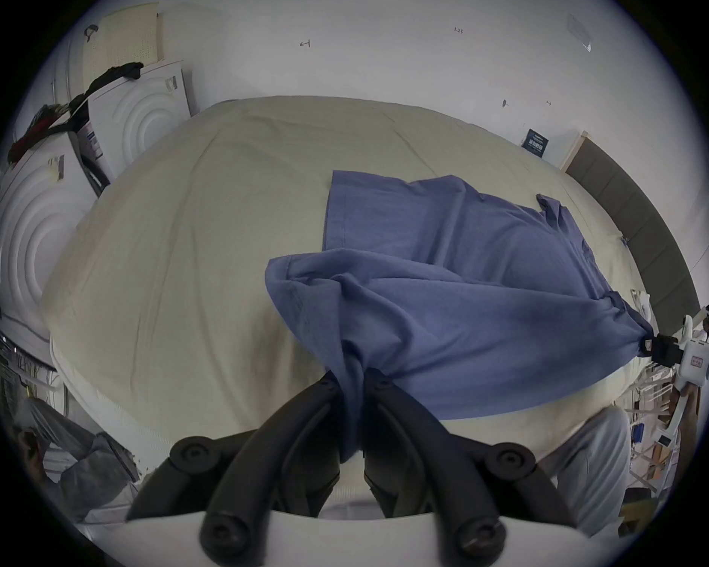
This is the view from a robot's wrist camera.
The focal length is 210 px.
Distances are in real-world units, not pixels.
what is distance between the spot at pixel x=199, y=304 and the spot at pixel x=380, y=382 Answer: 18.3 cm
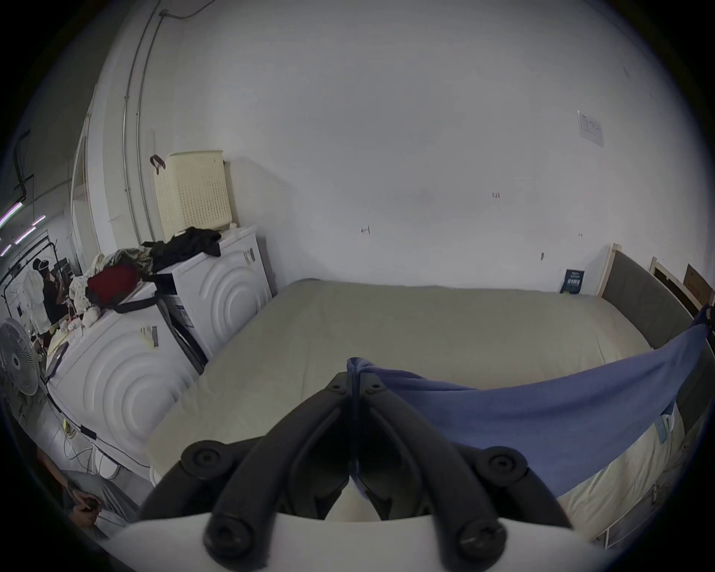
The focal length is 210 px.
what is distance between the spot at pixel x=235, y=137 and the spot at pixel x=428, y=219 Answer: 120.2 cm
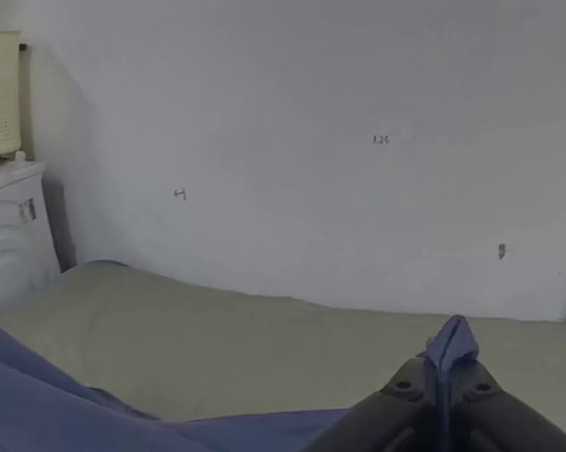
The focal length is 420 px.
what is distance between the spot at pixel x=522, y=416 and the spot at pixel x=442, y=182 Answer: 100.6 cm
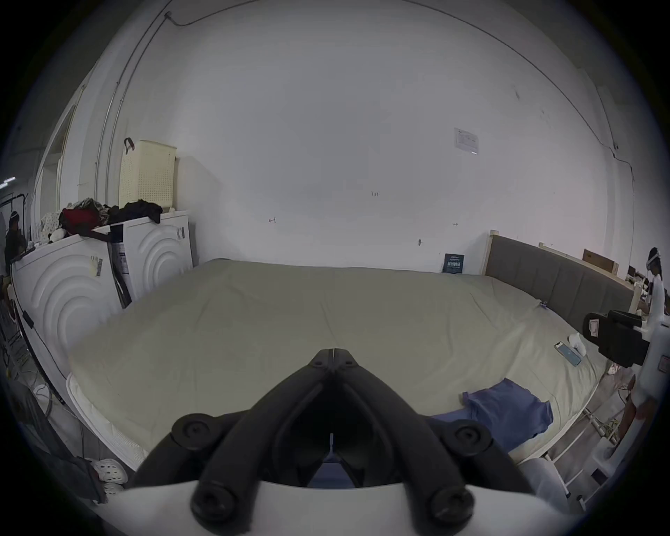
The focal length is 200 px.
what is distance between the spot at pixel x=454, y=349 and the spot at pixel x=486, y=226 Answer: 122.6 cm
